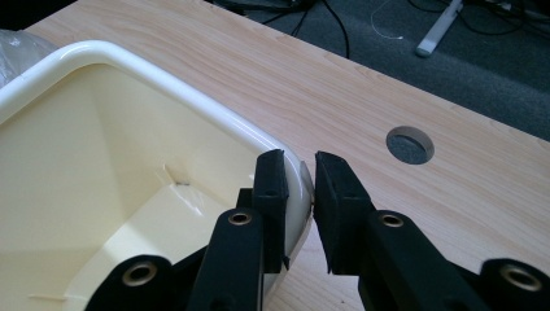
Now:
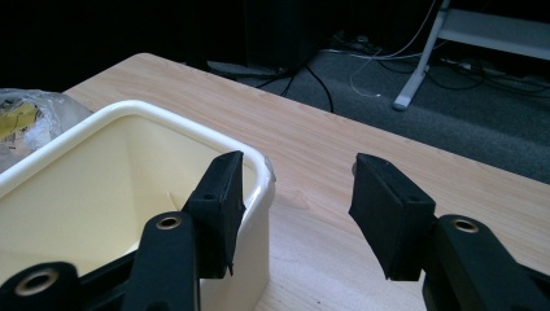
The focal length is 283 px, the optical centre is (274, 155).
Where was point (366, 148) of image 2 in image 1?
[402, 113]
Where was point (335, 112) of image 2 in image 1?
[352, 56]
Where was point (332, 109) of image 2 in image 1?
[348, 52]
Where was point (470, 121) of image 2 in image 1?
[498, 72]
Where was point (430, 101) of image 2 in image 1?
[457, 47]
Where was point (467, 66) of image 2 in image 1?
[507, 7]
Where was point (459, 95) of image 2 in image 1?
[492, 41]
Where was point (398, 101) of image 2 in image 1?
[422, 46]
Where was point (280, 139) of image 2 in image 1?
[301, 96]
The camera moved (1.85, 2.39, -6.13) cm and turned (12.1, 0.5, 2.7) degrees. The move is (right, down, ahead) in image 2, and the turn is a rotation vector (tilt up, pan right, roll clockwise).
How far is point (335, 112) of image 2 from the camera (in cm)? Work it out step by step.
Match in image 1: (352, 56)
Lens distortion: small
With the camera's turn undone = (352, 56) rotated by (-12.1, -0.5, -2.7) degrees = (342, 116)
Parallax in x = 342 - 335 = 7 px, too small to triangulate
Estimated depth ≈ 144.3 cm
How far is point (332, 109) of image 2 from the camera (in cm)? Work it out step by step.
Match in image 1: (348, 52)
Lens distortion: small
With the camera's turn undone = (348, 52) rotated by (-12.1, -0.5, -2.7) degrees = (338, 113)
Parallax in x = 338 - 332 = 6 px, too small to triangulate
Estimated depth ≈ 146.1 cm
